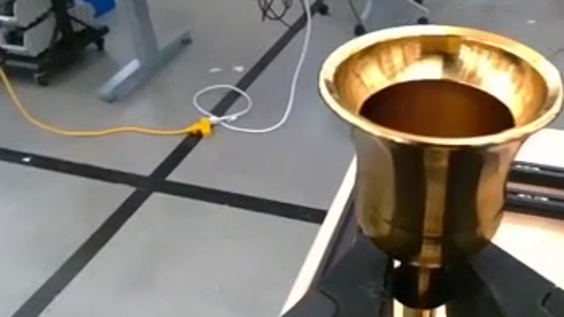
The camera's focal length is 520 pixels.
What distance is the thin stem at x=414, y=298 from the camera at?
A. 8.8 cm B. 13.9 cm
A. 8.8 cm

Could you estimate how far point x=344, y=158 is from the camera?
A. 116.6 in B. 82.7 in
B. 82.7 in

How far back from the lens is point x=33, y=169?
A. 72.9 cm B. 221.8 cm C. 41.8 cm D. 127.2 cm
B. 221.8 cm

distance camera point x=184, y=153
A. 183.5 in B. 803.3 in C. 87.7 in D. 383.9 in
C. 87.7 in

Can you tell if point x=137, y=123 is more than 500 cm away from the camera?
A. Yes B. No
B. No

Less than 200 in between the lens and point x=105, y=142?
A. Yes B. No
A. Yes

